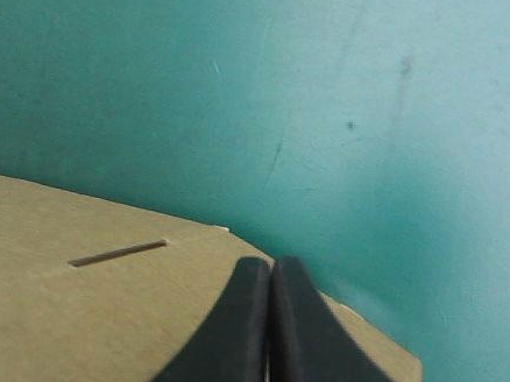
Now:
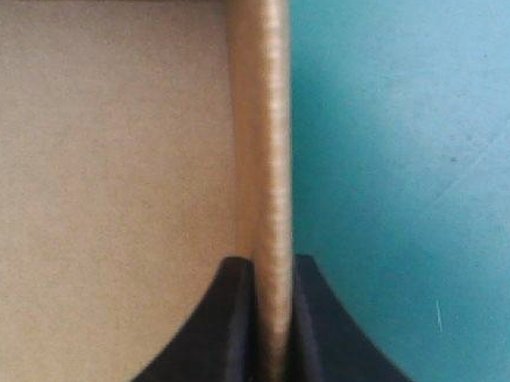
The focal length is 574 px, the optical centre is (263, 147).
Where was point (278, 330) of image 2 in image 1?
moved
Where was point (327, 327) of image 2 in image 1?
on the gripper
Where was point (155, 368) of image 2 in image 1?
on the gripper
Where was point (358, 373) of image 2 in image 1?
on the gripper
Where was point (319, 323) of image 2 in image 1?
on the gripper
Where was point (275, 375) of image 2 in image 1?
on the gripper
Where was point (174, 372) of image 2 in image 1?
on the gripper
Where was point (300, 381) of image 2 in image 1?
on the gripper
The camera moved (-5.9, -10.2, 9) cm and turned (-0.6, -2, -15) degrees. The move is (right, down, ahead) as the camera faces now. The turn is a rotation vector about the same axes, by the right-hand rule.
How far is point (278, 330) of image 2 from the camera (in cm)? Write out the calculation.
In image 1: it moved, so can't triangulate
Depth ≈ 10.6 cm
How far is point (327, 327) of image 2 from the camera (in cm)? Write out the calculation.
In image 1: it moves with the camera, so can't triangulate
Depth ≈ 8.9 cm
